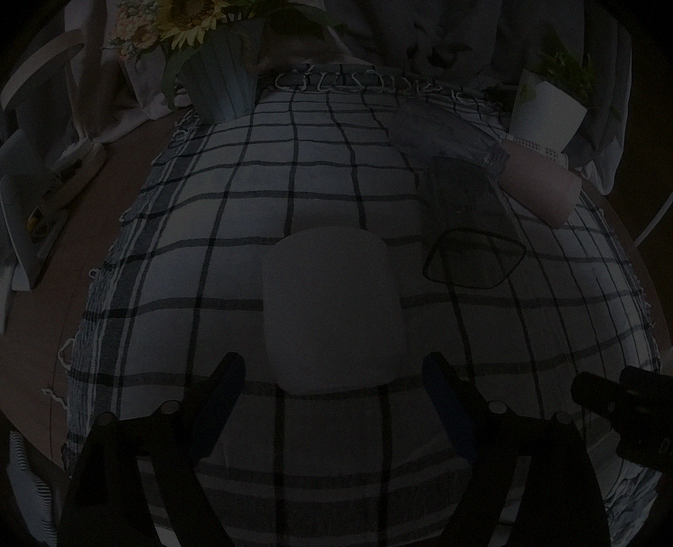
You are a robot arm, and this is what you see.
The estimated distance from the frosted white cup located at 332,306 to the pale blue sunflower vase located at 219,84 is 362mm.
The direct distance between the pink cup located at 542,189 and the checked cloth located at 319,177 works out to 241mm.
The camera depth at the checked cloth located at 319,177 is 232mm.
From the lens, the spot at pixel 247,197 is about 214mm away.
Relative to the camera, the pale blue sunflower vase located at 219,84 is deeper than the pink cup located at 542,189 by 56mm.
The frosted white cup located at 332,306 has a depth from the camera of 98mm.
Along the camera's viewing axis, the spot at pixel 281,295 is 106mm out.
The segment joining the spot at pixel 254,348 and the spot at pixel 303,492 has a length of 91mm.
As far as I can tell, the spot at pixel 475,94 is 377mm from the camera.
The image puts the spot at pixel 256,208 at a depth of 208mm.
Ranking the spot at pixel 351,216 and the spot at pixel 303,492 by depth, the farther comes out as the spot at pixel 351,216.
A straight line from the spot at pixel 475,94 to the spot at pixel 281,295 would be 593mm long.
